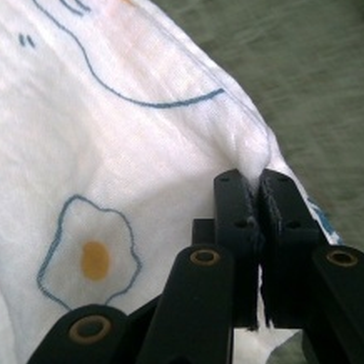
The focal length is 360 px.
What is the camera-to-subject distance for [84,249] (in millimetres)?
124

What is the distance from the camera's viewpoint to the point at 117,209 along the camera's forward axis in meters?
0.125

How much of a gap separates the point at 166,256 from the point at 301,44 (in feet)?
0.315

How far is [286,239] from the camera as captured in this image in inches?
3.01

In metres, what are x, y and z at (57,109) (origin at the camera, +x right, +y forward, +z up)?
(-0.039, 0.119, 0.023)

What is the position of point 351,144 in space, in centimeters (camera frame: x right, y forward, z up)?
(6.9, 14.2, 1.5)

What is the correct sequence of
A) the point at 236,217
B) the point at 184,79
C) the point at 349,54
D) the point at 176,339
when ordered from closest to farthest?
the point at 176,339, the point at 236,217, the point at 184,79, the point at 349,54

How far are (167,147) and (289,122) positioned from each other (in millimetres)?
53

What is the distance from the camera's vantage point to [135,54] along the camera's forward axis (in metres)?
0.116

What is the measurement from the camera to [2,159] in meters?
0.118

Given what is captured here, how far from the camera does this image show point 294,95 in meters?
0.140

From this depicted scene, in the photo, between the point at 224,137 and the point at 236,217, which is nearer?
the point at 236,217

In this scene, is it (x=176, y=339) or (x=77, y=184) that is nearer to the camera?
(x=176, y=339)

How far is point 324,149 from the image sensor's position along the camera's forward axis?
142 millimetres

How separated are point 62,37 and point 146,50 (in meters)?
0.025

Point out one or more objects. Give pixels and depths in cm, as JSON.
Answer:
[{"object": "white cloth", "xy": [34, 163], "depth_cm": 11.9}]

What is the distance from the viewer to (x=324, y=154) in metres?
0.142
